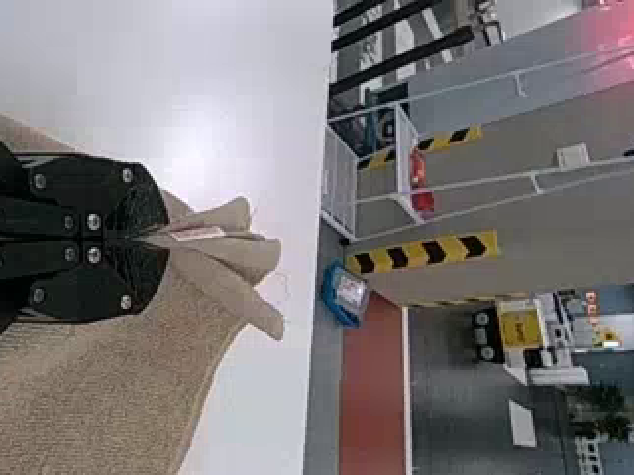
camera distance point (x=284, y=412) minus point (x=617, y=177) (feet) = -4.4
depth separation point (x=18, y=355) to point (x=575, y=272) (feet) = 6.5
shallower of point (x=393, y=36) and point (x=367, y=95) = point (x=367, y=95)
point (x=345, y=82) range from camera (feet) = 7.1
